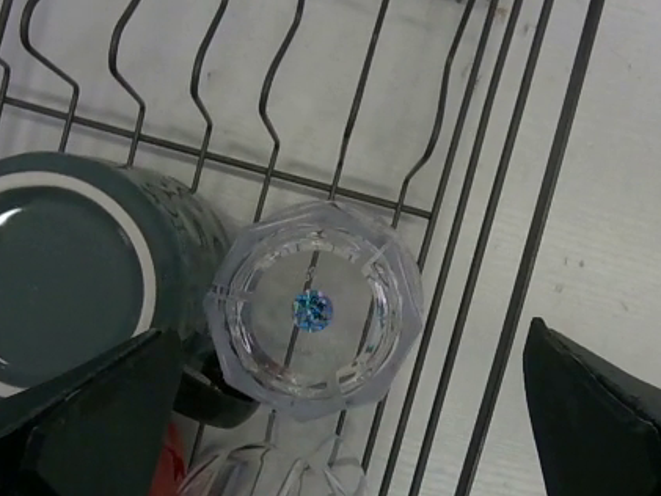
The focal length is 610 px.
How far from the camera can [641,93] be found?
11.48 inches

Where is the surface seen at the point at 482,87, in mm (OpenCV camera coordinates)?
(74, -78, 295)

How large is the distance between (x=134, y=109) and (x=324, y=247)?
0.523ft

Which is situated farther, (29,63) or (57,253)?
(29,63)

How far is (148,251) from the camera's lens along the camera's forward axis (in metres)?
0.19

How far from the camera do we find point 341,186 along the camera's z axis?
0.30m

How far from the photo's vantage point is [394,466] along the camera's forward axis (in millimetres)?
292

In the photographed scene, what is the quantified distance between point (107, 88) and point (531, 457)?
0.894ft

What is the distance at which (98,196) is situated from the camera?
18.8 cm

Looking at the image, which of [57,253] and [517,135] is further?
[517,135]

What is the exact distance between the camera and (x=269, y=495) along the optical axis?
0.676ft

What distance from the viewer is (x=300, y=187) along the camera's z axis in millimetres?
299

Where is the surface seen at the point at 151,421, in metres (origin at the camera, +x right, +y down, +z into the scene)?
(-0.039, 0.038, 0.135)

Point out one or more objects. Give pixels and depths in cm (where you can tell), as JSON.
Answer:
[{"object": "dark green mug", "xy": [40, 277], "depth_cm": 19.2}, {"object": "clear tumbler", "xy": [314, 310]}]

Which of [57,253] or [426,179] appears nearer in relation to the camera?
[57,253]

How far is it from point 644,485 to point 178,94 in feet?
0.89

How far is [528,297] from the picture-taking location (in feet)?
0.96

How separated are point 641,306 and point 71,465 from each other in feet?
0.89
